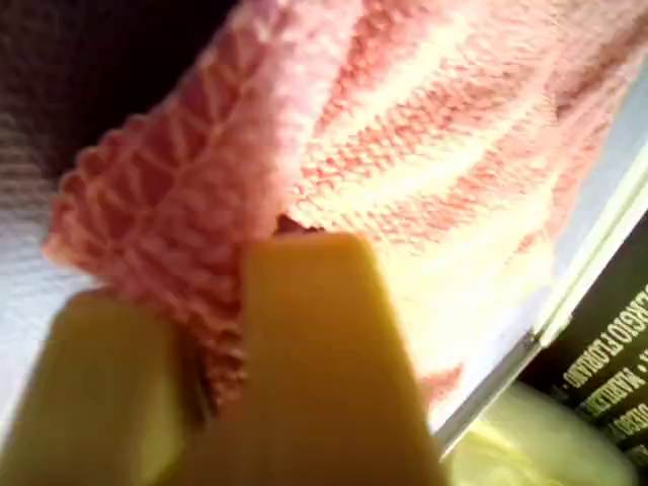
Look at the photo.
what depth is the point at column 562, row 467 at
(Unit: inches) Round it. Return JSON.
=> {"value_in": 30}
